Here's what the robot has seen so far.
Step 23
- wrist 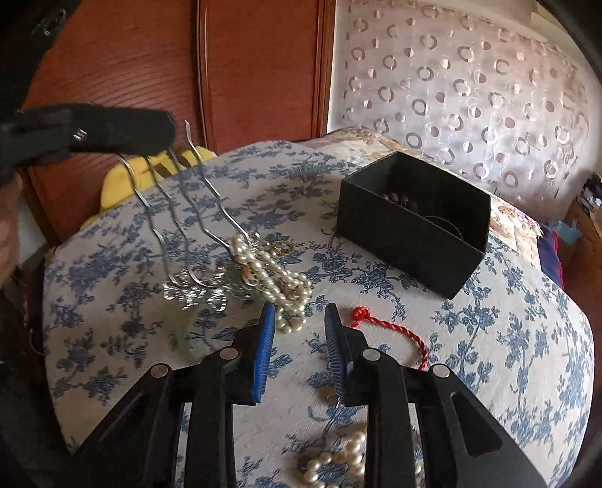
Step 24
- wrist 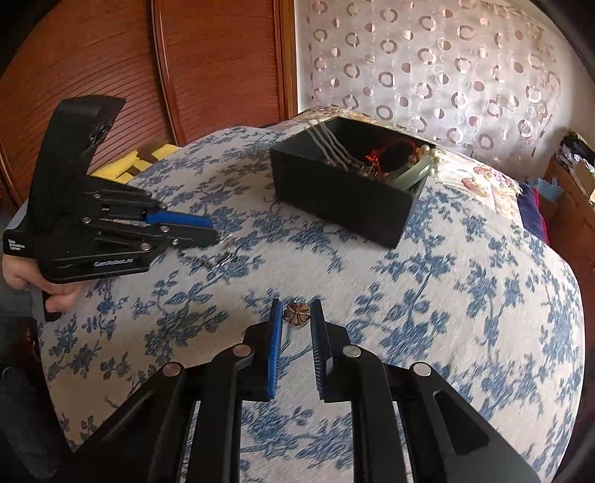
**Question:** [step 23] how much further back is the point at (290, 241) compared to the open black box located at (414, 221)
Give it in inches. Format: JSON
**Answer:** {"answer_in": 2.3}

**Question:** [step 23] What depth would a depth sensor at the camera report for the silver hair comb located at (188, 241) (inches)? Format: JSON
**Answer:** {"answer_in": 8.3}

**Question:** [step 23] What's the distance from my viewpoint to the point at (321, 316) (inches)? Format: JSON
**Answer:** {"answer_in": 6.2}

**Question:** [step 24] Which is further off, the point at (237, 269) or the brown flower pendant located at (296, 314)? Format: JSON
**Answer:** {"answer": "point at (237, 269)"}

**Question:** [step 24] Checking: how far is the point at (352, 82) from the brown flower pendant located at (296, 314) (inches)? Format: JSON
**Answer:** {"answer_in": 86.2}

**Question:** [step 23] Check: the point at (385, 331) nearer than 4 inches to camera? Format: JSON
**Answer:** {"answer": false}

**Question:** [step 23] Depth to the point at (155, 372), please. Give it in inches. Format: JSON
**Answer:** {"answer_in": 2.4}

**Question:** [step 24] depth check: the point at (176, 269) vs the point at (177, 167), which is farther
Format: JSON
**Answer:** {"answer": "point at (177, 167)"}

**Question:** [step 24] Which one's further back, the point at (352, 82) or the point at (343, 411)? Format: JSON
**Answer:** {"answer": "point at (352, 82)"}

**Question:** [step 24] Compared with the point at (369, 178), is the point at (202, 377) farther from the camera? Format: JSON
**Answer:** {"answer": false}

